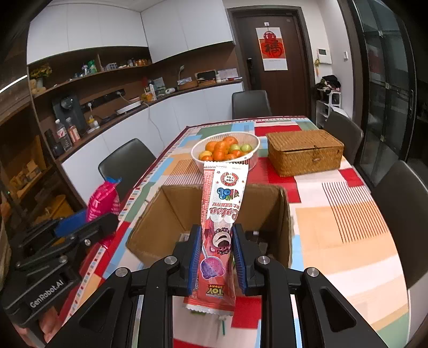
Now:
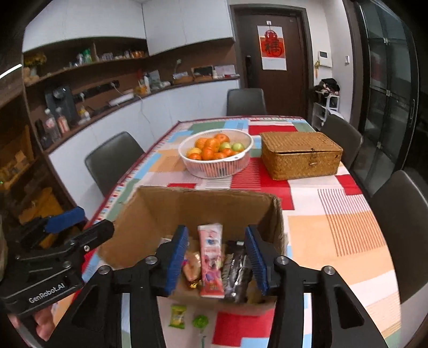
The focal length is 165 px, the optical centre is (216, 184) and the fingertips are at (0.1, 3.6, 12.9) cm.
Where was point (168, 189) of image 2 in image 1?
[189, 186]
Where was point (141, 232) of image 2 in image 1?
[164, 228]
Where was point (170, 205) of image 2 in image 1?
[190, 202]
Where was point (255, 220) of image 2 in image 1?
[266, 212]
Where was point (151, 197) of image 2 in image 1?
[172, 196]
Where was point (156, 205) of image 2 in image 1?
[177, 203]
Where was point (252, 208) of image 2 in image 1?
[262, 200]
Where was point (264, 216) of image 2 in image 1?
[273, 208]
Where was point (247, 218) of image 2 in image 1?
[258, 210]
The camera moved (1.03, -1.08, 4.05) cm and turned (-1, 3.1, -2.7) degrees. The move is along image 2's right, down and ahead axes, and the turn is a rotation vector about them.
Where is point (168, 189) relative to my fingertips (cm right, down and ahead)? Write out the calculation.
Same point in image 1: (189, 186)
Lens distortion: too large to triangulate
Depth by eye ≈ 25.7 cm
Right of the camera ≈ -7.7 cm
Down from the camera ≈ 0.8 cm
Offset = (right, down, depth) - fingertips = (-7.7, 0.8, 25.7) - (0.1, 3.6, 12.9) = (-7.8, -2.8, 12.8) cm
Would the fingertips close on that exact spot? no
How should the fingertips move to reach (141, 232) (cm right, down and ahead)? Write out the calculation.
Same point in image 1: (164, 228)
Lens distortion: too large to triangulate
Depth by eye ≈ 27.2 cm
Right of the camera ≈ -13.8 cm
Down from the camera ≈ 8.9 cm
Offset = (right, down, depth) - fingertips = (-13.8, 8.9, 27.2) - (0.1, 3.6, 12.9) = (-13.9, 5.3, 14.3) cm
Would the fingertips close on that exact spot? no
